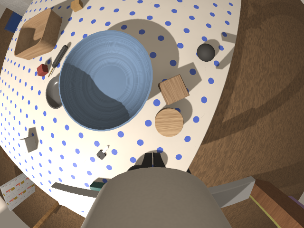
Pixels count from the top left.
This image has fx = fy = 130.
Tell me the distance from the camera to pixel column 264, row 178. In mm, please.
~1063 millimetres.

Tell me the distance from the camera to the ball located at column 205, row 52. In mm, please.
~218 millimetres.

Tell me the distance from the camera to the screwdriver located at column 59, row 57. In mm, please.
~247 millimetres.

Tell me the distance from the camera to pixel column 65, row 90. In mm, please.
~219 millimetres.

Tell me the distance from the camera to the bowl located at column 105, row 80. In mm, please.
~259 millimetres.

